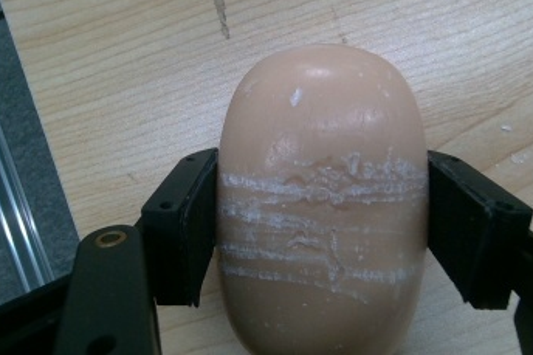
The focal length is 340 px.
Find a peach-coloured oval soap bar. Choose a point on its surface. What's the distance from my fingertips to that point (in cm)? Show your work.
Where the fingertips would meet: at (312, 191), depth: about 11.4 cm
Peach-coloured oval soap bar: at (323, 165), depth: about 7.1 cm
Forward = object depth - fingertip depth = 7.1 - 11.4 = -4.3 cm
Right of the fingertips: about -0.1 cm
Down from the fingertips: about -0.8 cm
Straight-line distance = sqrt(forward^2 + right^2 + down^2) = sqrt((-4.3)^2 + (-0.1)^2 + (-0.8)^2) = 4.4 cm
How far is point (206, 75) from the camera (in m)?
0.11
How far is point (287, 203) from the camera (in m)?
0.07
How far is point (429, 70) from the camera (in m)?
0.11
